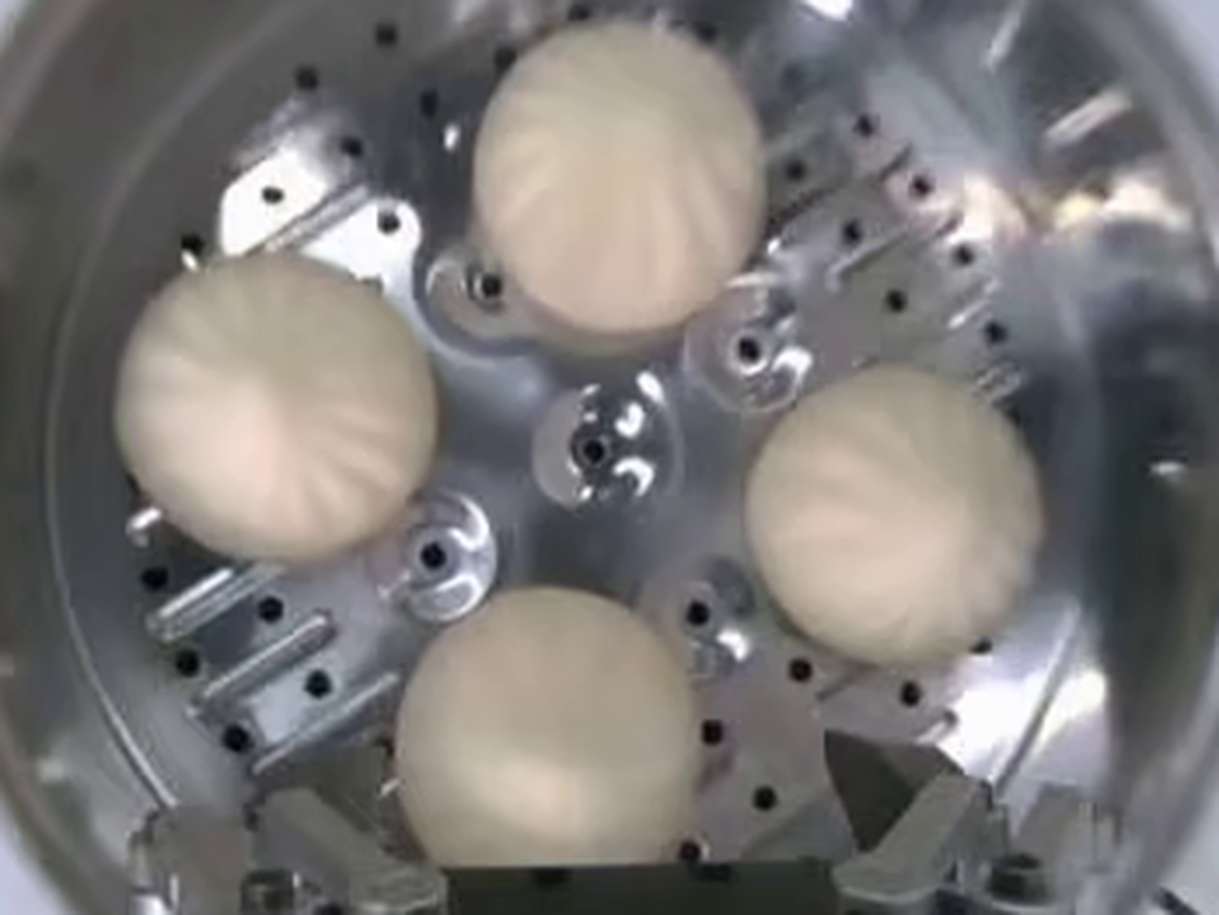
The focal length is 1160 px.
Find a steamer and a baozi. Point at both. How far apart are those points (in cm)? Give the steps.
Steamer: pixel (15, 309), depth: about 26.3 cm
Baozi: pixel (619, 176), depth: about 26.8 cm
Difference in the image plane: about 14.2 cm
Depth difference = 26.8 - 26.3 = 0.5 cm
Total distance = sqrt(difference in the image plane^2 + depth difference^2) = sqrt(14.2^2 + 0.5^2) = 14.2 cm
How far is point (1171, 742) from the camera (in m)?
0.24
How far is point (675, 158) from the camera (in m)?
0.27
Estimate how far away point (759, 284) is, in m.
0.31
